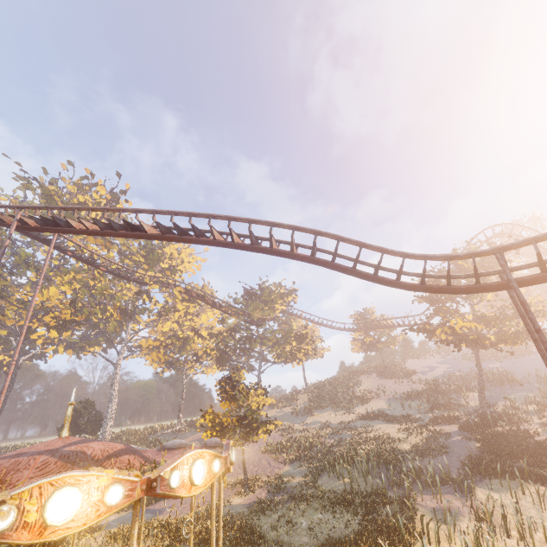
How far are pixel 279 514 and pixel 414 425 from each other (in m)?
18.7

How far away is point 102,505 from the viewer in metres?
3.71

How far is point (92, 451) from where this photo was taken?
5.80m

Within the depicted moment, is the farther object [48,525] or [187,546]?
[187,546]

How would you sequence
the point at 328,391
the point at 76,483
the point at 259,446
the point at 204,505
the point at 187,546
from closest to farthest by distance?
1. the point at 76,483
2. the point at 187,546
3. the point at 204,505
4. the point at 259,446
5. the point at 328,391

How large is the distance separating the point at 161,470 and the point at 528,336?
31.2 metres

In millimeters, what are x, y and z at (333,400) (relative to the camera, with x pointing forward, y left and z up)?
(40707, -8880, -18718)

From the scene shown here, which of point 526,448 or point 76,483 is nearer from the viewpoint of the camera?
point 76,483

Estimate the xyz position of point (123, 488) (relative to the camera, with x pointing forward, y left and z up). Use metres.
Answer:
(3.86, 2.10, -3.00)

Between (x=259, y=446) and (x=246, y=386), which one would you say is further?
(x=259, y=446)

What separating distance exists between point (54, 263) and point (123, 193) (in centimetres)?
1682

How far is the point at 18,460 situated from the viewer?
5242 mm

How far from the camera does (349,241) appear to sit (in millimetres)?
10752

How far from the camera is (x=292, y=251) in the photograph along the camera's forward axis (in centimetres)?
1194

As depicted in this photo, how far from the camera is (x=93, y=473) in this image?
12.4 ft

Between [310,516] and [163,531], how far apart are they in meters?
6.84

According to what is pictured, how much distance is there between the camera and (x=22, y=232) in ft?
73.0

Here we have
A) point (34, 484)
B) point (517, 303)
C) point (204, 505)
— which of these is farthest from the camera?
point (204, 505)

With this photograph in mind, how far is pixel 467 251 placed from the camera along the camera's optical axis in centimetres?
2821

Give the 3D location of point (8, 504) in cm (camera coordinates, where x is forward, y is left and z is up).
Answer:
(325, 311, -270)

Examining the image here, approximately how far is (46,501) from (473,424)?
1124 inches

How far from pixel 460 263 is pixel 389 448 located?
664 inches

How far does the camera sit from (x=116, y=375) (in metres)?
38.8
